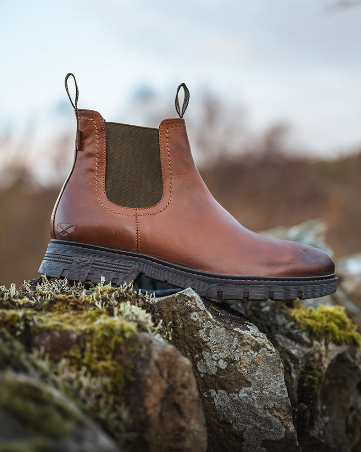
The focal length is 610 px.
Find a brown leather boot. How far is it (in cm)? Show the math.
Pixel: (165, 220)
Endpoints: (68, 177), (330, 293)
Apparent size = sqrt((330 - 68)**2 + (293 - 177)**2) = 287 px
True size ~ 29.6 cm
Distance from the camera = focal length * true size / apparent size = 610 * 29.6 / 287 = 62.9 cm
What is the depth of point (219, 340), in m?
0.563
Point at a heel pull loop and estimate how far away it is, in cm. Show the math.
Pixel: (76, 90)
Endpoints: (69, 72), (76, 109)
Apparent size = sqrt((76 - 69)**2 + (109 - 72)**2) = 38 px
True size ~ 3.9 cm
Distance from the camera = focal length * true size / apparent size = 610 * 3.9 / 38 = 62.6 cm
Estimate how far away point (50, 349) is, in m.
0.436
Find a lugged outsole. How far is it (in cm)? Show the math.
Pixel: (174, 273)
Endpoints: (43, 260), (334, 291)
Apparent size = sqrt((334 - 43)**2 + (291 - 260)**2) = 293 px
True size ~ 29.9 cm
Distance from the camera = focal length * true size / apparent size = 610 * 29.9 / 293 = 62.2 cm
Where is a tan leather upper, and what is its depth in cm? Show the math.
Pixel: (173, 216)
Endpoints: (69, 175), (331, 272)
Apparent size = sqrt((331 - 69)**2 + (272 - 175)**2) = 279 px
True size ~ 29.0 cm
Distance from the camera = focal length * true size / apparent size = 610 * 29.0 / 279 = 63.4 cm
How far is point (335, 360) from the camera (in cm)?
69.7
